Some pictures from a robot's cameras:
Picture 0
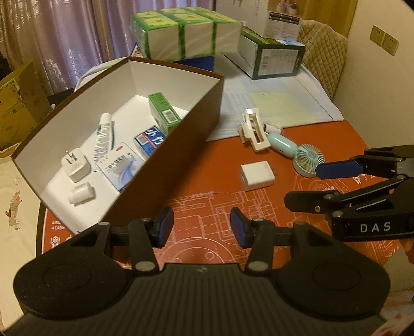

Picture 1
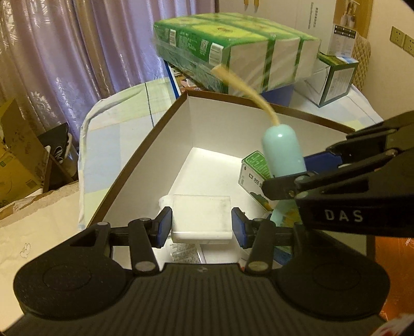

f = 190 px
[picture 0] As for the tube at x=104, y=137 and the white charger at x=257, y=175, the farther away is the tube.
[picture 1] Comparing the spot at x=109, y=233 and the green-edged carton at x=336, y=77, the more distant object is the green-edged carton at x=336, y=77.
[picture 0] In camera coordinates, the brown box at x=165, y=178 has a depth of 27 centimeters.
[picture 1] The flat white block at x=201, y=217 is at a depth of 15 centimeters.
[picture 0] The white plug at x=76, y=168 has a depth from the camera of 30 centimeters.
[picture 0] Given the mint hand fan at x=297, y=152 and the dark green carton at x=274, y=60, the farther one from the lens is the dark green carton.
